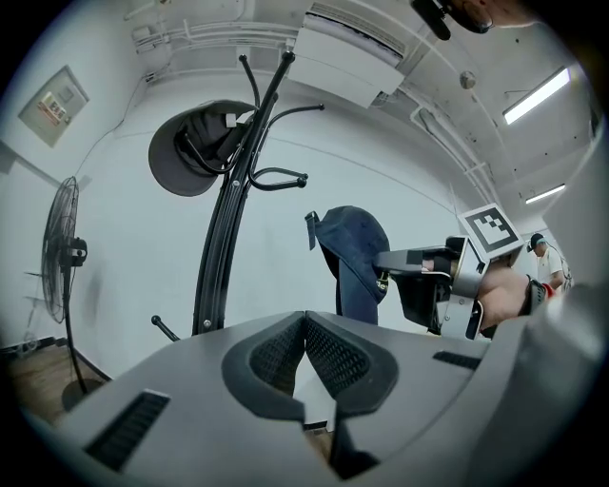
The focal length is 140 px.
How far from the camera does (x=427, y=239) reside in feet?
4.28

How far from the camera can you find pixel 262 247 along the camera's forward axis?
2.632 feet

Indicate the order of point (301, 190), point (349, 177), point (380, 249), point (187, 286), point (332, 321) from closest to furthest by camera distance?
1. point (332, 321)
2. point (380, 249)
3. point (187, 286)
4. point (301, 190)
5. point (349, 177)

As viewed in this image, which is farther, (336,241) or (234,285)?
(234,285)

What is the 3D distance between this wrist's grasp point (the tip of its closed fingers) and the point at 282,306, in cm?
73.5

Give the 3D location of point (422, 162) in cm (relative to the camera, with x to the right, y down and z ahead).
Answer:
(191.2, -127.4, 172.8)

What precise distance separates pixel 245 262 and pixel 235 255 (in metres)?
0.07

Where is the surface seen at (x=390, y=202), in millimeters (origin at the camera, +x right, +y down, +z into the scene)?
(834, -379, 1227)

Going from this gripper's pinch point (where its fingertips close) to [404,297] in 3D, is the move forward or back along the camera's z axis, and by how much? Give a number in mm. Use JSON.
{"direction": "forward", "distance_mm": 70}

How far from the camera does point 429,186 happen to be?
1583 millimetres

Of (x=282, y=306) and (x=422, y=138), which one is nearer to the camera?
(x=282, y=306)

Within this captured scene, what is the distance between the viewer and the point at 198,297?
20.7 cm

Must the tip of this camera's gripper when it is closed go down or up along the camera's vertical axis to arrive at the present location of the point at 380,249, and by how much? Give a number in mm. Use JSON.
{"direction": "up", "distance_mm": 40}

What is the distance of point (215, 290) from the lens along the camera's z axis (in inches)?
8.42

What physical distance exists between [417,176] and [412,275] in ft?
7.02

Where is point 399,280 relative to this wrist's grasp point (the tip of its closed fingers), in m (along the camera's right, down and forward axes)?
(0.133, 0.004, 0.076)

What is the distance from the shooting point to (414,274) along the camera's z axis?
0.15 meters

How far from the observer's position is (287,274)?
0.81 m

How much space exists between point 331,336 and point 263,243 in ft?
2.55

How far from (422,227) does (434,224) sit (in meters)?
0.34

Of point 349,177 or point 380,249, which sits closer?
point 380,249

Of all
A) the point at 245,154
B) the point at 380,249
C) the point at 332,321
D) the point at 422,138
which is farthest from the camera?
the point at 422,138

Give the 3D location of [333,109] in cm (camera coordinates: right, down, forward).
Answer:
(36.6, -160.8, 136.5)

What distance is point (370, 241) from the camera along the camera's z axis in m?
0.22

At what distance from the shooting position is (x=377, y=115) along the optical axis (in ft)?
5.52

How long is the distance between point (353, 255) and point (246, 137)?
0.34 m

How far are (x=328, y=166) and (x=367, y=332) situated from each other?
123.7 cm
